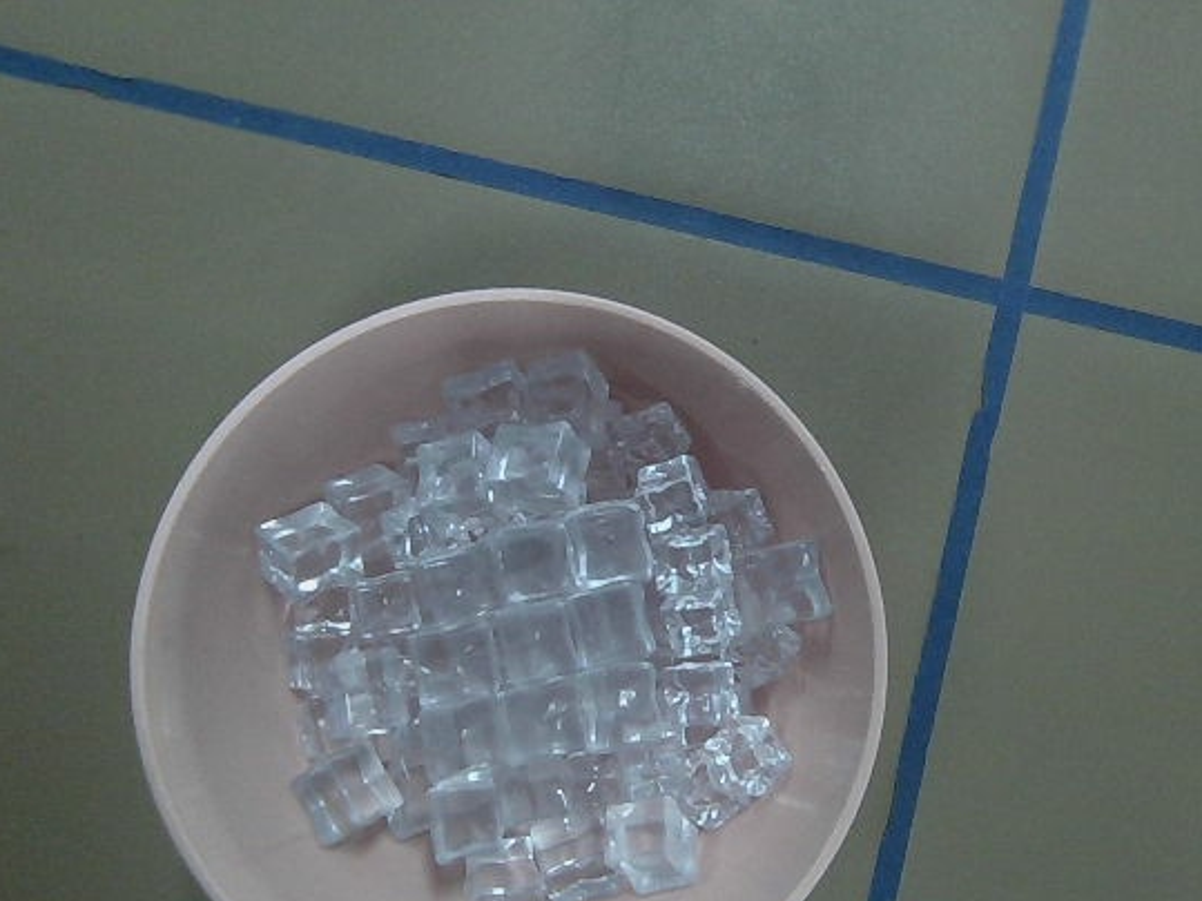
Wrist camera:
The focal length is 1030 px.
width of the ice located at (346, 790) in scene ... 2.7 centimetres
